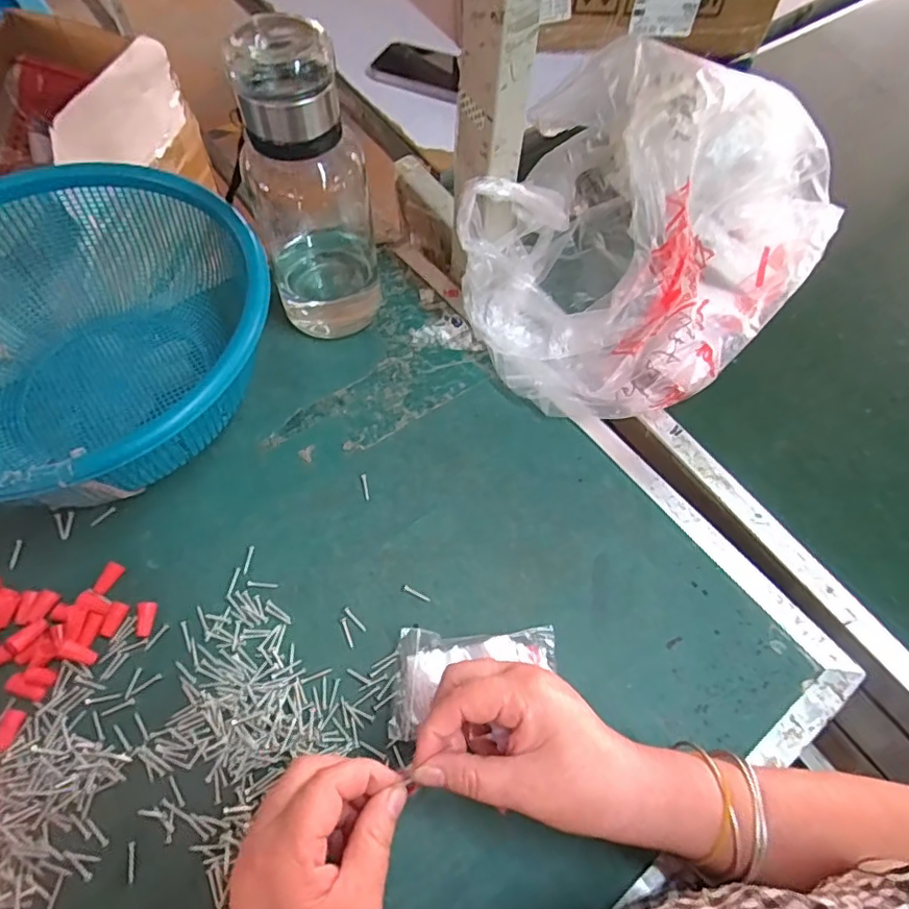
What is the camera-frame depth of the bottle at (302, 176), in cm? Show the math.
Edge pixels: (258, 14), (350, 336)
True size across the view: about 25.0 cm
Size in the image = sqrt((350 - 258)^2 + (336 - 14)^2) = 335 px
Focal length: about 590 px
Depth = focal length * true size / size in the image = 590 * 25.0 / 335 = 44.0 cm
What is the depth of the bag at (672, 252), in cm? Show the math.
Edge pixels: (784, 87), (504, 384)
True size across the view: about 34.5 cm
Size in the image = sqrt((784 - 504)^2 + (384 - 87)^2) = 408 px
Depth = focal length * true size / size in the image = 590 * 34.5 / 408 = 49.9 cm
